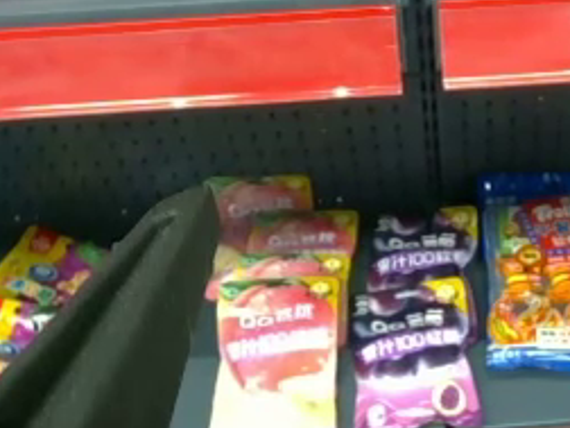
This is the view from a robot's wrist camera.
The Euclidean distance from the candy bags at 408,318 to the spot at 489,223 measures 136 mm.
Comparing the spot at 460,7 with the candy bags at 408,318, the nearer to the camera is the spot at 460,7.
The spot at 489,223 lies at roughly 755 mm from the camera.
